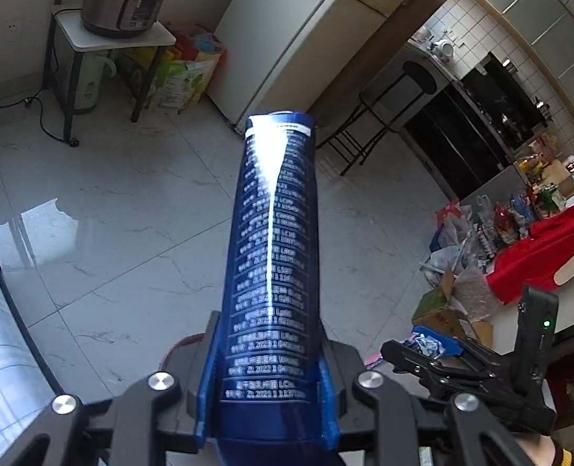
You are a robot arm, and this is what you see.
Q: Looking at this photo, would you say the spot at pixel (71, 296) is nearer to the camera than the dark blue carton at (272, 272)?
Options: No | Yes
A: No
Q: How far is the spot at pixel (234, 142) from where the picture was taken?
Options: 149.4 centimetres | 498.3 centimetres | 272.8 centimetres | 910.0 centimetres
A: 149.4 centimetres
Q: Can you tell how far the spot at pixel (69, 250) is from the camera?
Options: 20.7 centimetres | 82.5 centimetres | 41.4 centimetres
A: 82.5 centimetres
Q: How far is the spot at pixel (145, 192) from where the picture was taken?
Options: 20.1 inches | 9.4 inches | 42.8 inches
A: 42.8 inches
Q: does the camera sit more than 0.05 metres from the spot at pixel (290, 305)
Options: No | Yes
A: Yes
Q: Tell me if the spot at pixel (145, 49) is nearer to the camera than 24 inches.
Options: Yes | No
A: No
